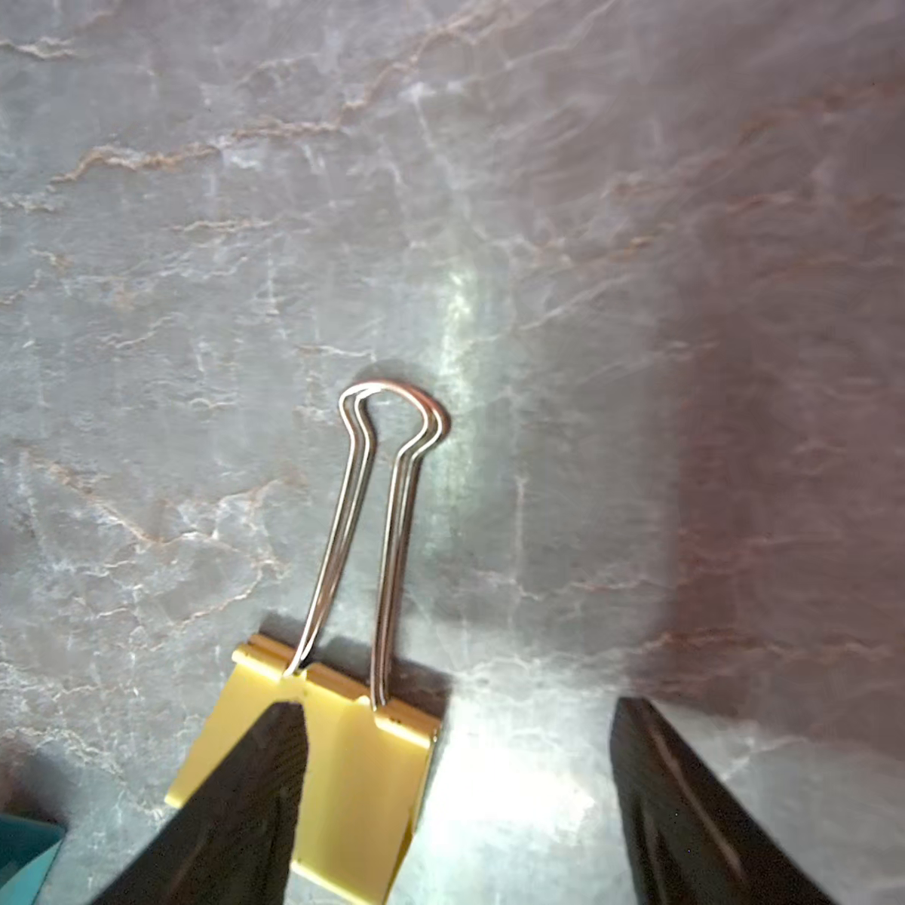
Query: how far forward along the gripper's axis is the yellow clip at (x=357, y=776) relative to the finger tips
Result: 0.6 cm
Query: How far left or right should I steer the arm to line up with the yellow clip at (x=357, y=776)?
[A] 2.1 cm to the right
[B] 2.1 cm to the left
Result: B
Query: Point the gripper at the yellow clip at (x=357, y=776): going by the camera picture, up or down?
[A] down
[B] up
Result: A
